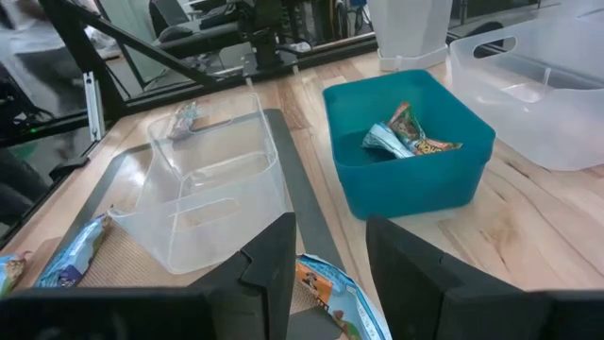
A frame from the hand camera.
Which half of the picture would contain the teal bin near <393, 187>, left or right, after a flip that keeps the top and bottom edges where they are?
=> left
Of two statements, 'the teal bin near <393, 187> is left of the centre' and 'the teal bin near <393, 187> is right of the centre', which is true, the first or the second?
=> the second
